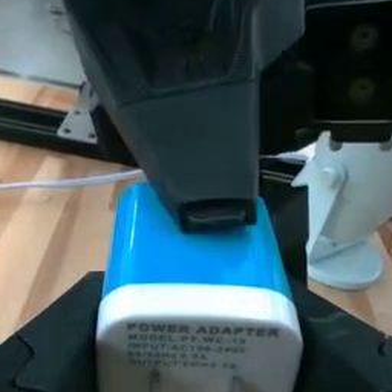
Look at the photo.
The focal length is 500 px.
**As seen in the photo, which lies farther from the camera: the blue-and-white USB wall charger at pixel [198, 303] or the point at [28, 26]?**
the point at [28, 26]

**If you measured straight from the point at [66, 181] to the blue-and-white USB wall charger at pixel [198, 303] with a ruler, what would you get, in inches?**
Roughly 18.7 inches.

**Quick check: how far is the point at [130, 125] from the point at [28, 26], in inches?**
Just about 137.2 inches.

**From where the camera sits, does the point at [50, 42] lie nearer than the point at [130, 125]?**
no

